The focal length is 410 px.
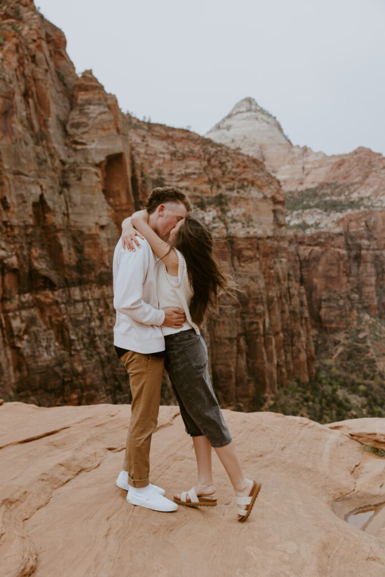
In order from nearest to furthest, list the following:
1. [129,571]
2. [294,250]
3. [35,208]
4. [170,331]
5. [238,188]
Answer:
[129,571]
[170,331]
[35,208]
[238,188]
[294,250]

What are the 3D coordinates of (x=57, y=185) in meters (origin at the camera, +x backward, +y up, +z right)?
(-16.22, 4.13, -5.38)

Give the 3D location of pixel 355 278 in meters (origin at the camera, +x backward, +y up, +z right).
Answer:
(-48.28, 1.24, 19.38)

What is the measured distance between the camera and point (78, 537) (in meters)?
2.54

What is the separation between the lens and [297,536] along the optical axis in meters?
2.69

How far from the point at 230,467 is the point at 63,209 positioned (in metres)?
15.2

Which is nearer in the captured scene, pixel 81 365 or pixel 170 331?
pixel 170 331

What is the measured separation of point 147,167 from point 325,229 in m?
26.7

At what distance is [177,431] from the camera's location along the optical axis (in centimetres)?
491

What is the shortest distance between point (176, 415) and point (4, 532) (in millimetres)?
3357

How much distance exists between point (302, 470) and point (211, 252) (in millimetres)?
2558

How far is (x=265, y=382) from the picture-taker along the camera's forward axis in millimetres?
29016

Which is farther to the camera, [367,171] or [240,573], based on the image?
[367,171]

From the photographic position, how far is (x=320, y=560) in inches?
97.3

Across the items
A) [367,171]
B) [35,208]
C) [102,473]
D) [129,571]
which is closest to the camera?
[129,571]

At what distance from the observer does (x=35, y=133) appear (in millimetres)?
15320

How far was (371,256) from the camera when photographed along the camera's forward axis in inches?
1921

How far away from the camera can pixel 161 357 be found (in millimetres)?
2955

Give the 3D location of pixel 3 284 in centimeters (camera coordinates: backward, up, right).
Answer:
(-1345, 12, -627)

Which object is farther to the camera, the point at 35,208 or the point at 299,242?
the point at 299,242

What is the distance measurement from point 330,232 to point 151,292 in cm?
4862

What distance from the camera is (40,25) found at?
16812 millimetres

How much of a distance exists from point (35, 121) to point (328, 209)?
4775 centimetres
